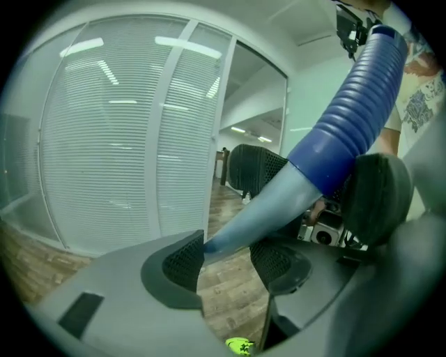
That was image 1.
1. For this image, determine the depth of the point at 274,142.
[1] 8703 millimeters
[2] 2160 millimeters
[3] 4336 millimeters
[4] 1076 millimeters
[3] 4336 millimeters
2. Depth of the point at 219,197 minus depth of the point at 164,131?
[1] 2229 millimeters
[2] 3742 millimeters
[1] 2229 millimeters
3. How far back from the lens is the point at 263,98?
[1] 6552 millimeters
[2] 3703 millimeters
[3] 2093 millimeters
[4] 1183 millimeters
[3] 2093 millimeters
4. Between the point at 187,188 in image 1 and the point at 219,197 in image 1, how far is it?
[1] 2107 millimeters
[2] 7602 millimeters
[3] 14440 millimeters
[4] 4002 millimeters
[1] 2107 millimeters
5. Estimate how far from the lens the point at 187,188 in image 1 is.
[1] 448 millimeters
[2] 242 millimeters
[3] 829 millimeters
[3] 829 millimeters
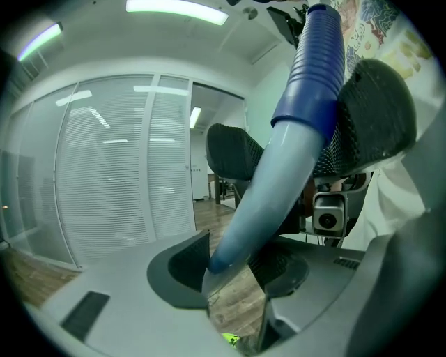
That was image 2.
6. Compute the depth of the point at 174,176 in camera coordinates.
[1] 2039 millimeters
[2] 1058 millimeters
[2] 1058 millimeters
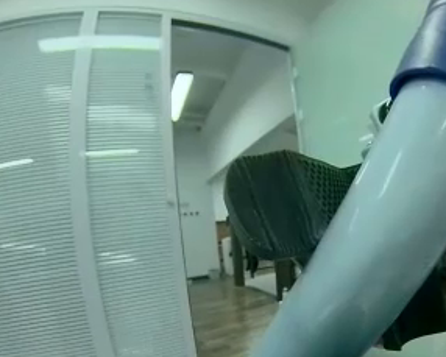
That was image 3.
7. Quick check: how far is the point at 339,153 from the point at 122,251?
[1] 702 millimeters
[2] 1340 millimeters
[2] 1340 millimeters
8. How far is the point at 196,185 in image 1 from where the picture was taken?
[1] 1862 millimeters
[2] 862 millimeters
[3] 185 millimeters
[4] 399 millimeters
[2] 862 millimeters
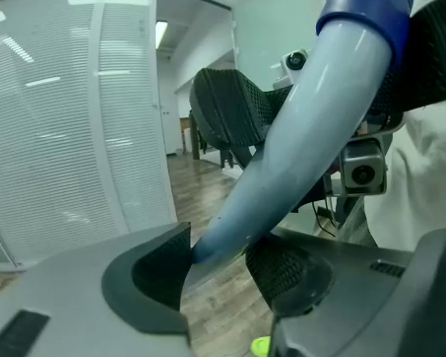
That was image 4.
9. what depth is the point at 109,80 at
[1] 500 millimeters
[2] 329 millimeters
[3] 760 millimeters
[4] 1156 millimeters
[3] 760 millimeters
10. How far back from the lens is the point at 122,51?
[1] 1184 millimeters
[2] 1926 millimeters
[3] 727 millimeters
[3] 727 millimeters
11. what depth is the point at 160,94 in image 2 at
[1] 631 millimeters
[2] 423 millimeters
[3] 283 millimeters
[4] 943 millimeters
[4] 943 millimeters
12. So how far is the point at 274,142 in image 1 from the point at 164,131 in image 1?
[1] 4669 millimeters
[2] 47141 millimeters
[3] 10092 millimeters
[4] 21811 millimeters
[1] 4669 millimeters
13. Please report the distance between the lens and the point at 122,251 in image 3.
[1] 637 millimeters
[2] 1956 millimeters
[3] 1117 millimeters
[3] 1117 millimeters
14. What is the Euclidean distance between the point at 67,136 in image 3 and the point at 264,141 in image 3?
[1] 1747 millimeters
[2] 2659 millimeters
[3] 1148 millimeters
[2] 2659 millimeters
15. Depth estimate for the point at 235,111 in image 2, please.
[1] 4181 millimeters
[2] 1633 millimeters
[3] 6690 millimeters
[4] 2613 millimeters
[4] 2613 millimeters
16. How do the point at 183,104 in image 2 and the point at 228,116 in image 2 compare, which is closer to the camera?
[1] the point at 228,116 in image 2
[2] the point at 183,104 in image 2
[2] the point at 183,104 in image 2
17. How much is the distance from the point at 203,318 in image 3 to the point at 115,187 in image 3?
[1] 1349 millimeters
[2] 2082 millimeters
[2] 2082 millimeters
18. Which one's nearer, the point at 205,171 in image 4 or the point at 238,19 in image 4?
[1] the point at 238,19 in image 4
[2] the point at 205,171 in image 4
[1] the point at 238,19 in image 4
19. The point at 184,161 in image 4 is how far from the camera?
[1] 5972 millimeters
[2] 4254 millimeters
[2] 4254 millimeters
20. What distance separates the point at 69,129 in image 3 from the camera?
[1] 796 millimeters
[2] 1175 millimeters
[2] 1175 millimeters
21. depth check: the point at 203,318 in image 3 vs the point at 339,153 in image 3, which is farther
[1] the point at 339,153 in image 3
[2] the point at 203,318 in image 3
[2] the point at 203,318 in image 3
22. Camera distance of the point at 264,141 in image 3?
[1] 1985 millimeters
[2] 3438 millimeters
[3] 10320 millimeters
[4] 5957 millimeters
[2] 3438 millimeters
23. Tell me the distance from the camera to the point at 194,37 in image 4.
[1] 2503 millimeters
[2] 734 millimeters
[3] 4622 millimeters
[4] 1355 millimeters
[1] 2503 millimeters
